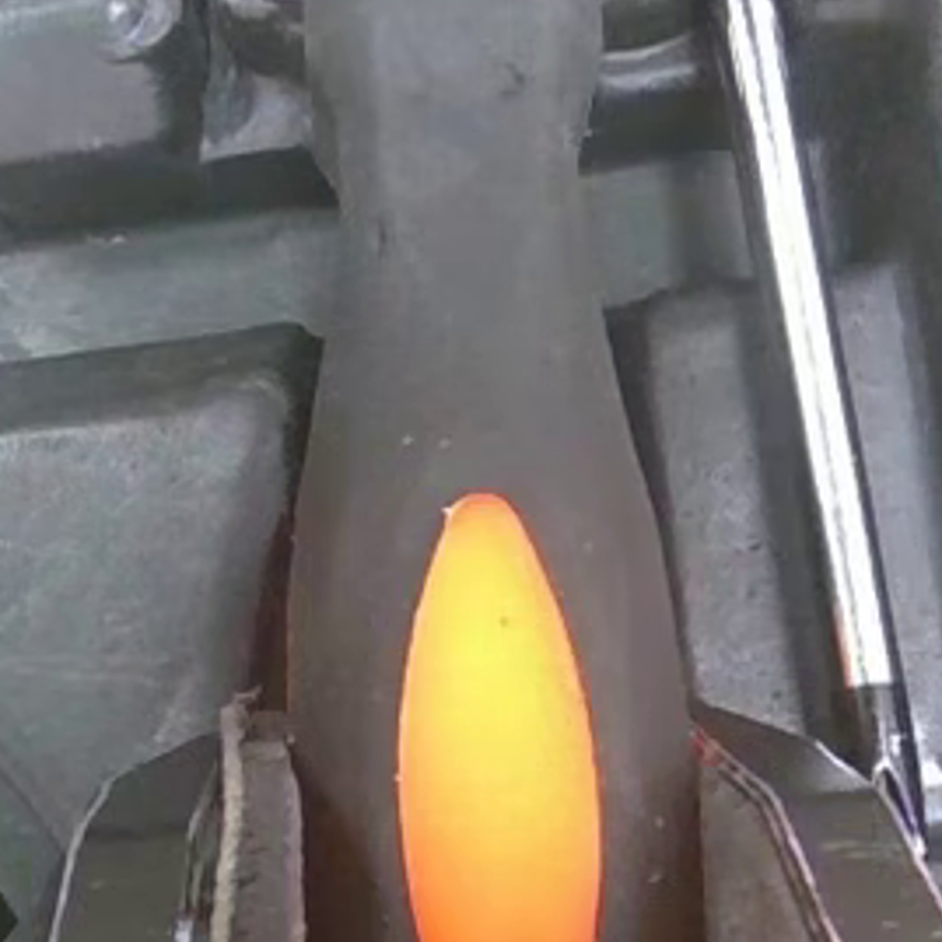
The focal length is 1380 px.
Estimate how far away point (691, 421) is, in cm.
11.0
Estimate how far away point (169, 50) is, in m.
0.12
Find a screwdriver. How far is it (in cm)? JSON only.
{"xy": [488, 684], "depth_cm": 8.3}
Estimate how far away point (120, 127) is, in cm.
12.0
